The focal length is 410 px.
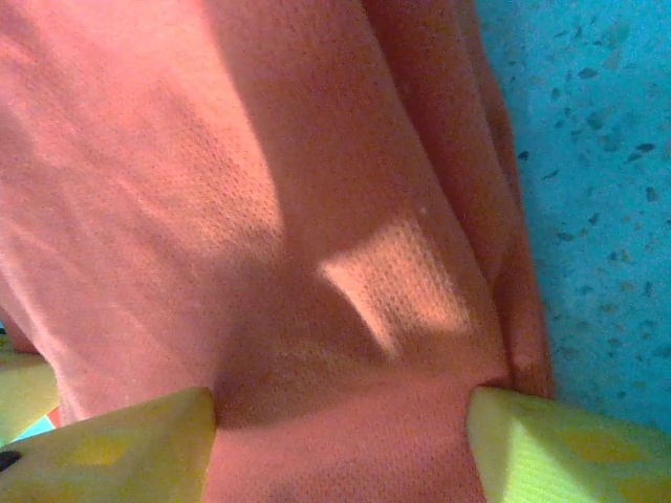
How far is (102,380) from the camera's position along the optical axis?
12.9 centimetres

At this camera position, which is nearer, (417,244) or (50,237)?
(417,244)

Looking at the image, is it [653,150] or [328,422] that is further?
[328,422]

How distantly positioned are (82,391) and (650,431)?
5.98 inches

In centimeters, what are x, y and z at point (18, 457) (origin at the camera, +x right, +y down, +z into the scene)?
(-4.9, 3.1, 6.3)

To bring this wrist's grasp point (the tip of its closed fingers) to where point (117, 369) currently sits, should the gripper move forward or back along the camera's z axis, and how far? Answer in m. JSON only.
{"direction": "forward", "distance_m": 0.032}

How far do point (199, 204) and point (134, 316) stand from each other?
0.044 meters

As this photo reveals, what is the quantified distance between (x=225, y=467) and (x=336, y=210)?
81 millimetres

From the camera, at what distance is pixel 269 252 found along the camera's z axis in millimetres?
96

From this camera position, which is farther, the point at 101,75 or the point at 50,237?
the point at 50,237

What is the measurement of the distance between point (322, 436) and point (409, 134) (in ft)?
0.245

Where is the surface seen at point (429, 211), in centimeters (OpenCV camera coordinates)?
(1.8, -0.9, 8.0)

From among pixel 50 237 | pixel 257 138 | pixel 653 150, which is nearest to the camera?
pixel 653 150

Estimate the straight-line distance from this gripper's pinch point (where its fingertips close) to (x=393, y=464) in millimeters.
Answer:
21

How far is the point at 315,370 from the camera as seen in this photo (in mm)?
96

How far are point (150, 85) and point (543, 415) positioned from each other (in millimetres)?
109

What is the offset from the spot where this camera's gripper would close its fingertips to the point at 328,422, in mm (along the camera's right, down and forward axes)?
(-3, 6, 7)

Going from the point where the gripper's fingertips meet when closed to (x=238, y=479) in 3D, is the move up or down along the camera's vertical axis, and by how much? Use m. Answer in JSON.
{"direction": "down", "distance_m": 0.028}

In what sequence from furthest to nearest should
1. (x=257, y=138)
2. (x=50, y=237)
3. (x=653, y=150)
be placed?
(x=50, y=237), (x=257, y=138), (x=653, y=150)

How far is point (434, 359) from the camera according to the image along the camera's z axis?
3.45 inches

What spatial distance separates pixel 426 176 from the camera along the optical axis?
3.15 inches

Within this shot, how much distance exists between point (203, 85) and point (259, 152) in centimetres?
1.9

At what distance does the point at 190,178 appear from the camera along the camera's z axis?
0.321 feet

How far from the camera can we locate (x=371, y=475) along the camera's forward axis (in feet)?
0.333

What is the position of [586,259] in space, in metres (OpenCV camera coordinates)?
(0.047, 0.001, 0.077)

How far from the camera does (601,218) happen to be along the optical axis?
0.074 meters

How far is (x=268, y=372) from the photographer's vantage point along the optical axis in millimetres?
101
